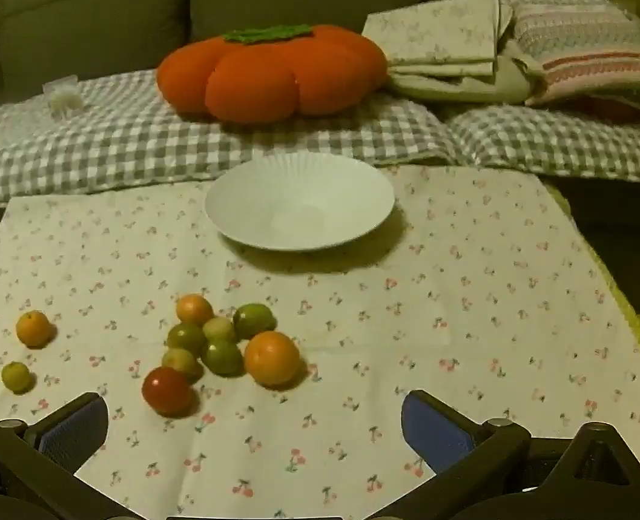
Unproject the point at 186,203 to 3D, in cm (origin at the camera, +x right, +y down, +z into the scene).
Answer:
(-16.7, -7.3, 55.0)

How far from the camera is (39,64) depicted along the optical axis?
95.5cm

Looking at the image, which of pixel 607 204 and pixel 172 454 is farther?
pixel 607 204

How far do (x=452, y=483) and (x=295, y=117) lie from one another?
624 millimetres

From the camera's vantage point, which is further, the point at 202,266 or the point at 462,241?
the point at 462,241

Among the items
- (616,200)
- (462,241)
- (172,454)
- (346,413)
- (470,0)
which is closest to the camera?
(172,454)

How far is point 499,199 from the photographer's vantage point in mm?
557

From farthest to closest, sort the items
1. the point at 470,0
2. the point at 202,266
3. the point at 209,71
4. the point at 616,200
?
the point at 470,0
the point at 616,200
the point at 209,71
the point at 202,266

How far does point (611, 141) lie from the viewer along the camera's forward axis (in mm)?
656

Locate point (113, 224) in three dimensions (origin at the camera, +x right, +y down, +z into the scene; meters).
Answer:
(-0.256, -0.047, 0.524)

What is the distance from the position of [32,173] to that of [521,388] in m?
0.689

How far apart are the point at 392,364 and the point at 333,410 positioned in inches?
2.53

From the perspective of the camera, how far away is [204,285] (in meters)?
0.431

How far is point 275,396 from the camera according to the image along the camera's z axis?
33.0 cm

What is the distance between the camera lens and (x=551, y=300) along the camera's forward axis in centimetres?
41.3

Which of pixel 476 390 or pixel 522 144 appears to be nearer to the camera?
pixel 476 390

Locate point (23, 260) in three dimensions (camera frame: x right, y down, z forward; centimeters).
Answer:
(-35.9, -0.5, 46.7)

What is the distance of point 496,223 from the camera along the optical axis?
520 mm

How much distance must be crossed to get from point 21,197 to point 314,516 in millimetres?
600

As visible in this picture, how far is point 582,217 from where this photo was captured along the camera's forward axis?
2.180 feet

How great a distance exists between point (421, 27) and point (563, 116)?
1.029 ft

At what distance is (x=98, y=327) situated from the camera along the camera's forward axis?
15.21 inches

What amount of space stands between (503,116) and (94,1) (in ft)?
3.245
